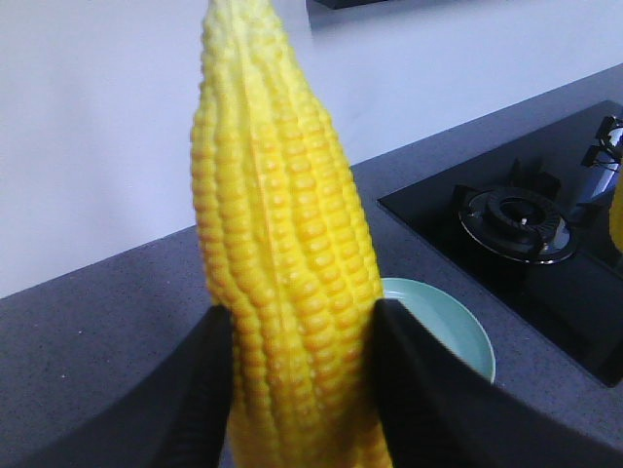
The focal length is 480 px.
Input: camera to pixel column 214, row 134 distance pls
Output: ~11.0 cm
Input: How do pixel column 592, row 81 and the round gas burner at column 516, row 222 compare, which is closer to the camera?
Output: the round gas burner at column 516, row 222
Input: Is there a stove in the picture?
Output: Yes, there is a black stove on the right side.
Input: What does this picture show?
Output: A yellow corn cob is held up between dark gripper fingers above a dark countertop, with a pale green plate and a black gas stove behind it.
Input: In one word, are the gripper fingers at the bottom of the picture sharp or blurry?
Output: Blurry
